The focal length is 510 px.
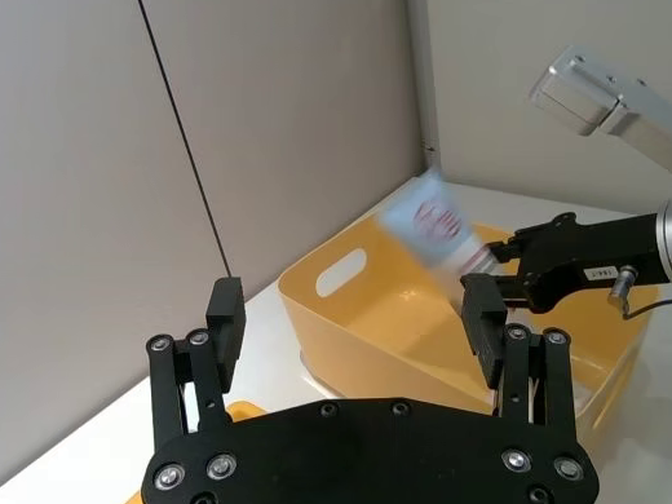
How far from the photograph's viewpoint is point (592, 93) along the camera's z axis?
10.78 inches

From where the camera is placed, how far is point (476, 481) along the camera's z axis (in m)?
0.108

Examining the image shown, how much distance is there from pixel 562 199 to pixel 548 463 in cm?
76.7

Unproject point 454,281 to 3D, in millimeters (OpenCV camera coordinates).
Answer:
(88, 21, 380)

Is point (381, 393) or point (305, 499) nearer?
point (305, 499)

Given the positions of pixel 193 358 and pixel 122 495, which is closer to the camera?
pixel 193 358

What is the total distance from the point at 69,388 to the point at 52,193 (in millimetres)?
203

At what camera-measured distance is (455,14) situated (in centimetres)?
73.9

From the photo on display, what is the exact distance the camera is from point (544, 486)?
107 millimetres

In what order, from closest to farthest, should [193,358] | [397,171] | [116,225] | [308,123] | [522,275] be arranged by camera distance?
1. [193,358]
2. [522,275]
3. [116,225]
4. [308,123]
5. [397,171]

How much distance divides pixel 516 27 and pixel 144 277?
591 mm

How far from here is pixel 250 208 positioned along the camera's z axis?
657 millimetres

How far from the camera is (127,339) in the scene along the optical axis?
0.563 meters

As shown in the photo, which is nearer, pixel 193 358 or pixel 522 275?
pixel 193 358

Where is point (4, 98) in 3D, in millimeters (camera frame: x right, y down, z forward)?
(-267, -124, 402)

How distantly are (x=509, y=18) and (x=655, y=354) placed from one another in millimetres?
472

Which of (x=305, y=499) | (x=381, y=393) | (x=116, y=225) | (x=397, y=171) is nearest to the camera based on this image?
(x=305, y=499)

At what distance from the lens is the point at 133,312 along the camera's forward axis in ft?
1.843

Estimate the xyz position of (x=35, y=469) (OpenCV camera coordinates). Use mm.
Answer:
(-287, 207, 488)

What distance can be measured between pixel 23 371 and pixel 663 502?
0.552 m

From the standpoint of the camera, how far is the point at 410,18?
0.795 m

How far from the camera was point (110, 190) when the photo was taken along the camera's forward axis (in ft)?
1.635

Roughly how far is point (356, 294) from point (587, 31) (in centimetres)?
45.1
